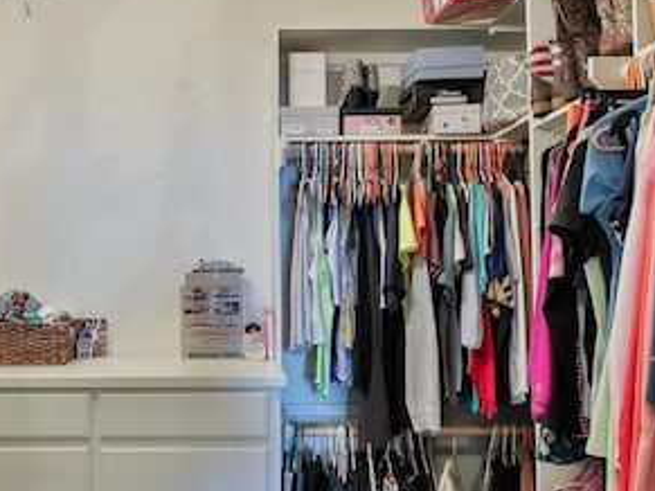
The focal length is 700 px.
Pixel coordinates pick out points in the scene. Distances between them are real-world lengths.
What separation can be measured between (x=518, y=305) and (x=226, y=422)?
975 mm

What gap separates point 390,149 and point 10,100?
142 cm

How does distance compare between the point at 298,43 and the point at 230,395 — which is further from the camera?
the point at 298,43

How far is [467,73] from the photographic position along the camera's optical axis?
2474 millimetres

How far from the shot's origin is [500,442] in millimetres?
2517

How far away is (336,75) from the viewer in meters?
2.70

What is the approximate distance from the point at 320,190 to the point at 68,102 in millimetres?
1047

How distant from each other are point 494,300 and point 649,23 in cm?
90

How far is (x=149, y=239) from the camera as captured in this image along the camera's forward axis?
8.49ft

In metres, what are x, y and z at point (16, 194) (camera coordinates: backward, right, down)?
(-2.52, -1.17, -0.19)

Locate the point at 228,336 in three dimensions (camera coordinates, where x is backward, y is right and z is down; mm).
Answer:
(-2387, -348, 315)

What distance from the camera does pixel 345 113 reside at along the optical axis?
8.11 ft

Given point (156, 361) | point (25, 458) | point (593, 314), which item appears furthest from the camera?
point (156, 361)

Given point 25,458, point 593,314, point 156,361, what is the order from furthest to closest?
point 156,361, point 25,458, point 593,314

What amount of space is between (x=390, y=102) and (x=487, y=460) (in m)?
1.35

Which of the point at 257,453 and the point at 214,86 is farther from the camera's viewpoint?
the point at 214,86

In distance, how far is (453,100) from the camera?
2.48 metres

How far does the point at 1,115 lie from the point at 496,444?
2153 millimetres

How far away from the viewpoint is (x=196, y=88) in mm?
2631

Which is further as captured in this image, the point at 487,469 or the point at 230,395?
the point at 487,469

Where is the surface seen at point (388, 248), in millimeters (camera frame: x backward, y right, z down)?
(-2268, 180, 13)

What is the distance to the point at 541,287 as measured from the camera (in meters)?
1.64

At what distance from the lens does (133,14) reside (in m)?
2.61
